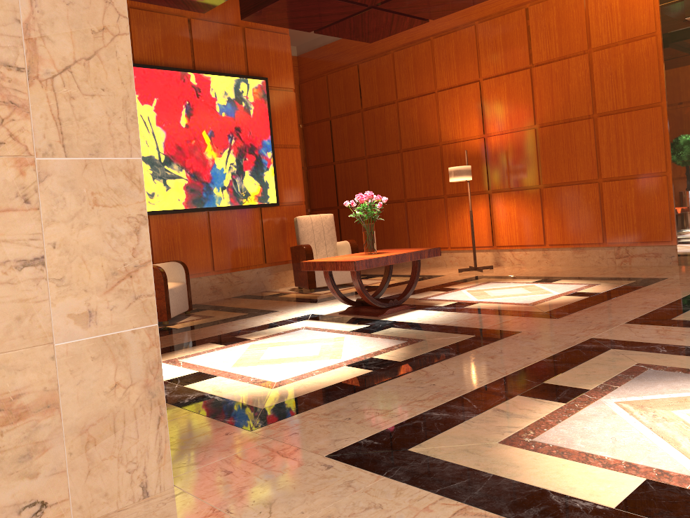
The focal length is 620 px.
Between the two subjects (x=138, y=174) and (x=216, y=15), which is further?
(x=216, y=15)

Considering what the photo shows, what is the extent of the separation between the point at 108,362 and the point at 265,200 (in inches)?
246

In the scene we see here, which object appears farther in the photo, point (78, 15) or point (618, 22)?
point (618, 22)

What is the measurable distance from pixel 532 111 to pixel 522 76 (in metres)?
0.49

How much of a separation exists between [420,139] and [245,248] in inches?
133

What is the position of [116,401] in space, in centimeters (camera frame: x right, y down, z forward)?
(-78, 48, 214)

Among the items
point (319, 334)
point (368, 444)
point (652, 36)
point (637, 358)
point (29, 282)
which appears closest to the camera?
point (29, 282)

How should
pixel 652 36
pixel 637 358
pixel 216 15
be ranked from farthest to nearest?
pixel 216 15, pixel 652 36, pixel 637 358

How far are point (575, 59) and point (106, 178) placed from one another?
7.05 meters

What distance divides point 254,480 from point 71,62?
5.19 ft

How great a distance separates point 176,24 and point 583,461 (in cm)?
697

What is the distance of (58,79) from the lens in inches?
79.1

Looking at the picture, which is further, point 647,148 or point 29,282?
point 647,148

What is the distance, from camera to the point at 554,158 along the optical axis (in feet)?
26.4

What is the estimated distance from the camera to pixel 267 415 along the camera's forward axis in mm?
3027

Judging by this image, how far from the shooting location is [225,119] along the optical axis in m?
7.84

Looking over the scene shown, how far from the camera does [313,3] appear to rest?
675cm

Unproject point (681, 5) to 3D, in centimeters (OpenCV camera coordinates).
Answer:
(374, -281, 678)

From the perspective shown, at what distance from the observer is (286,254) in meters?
8.58

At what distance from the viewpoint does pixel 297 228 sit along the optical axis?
8185 millimetres

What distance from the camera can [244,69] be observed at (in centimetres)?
812

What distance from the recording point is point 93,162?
2087mm

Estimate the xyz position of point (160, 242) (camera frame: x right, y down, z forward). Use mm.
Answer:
(-2168, -199, 7307)
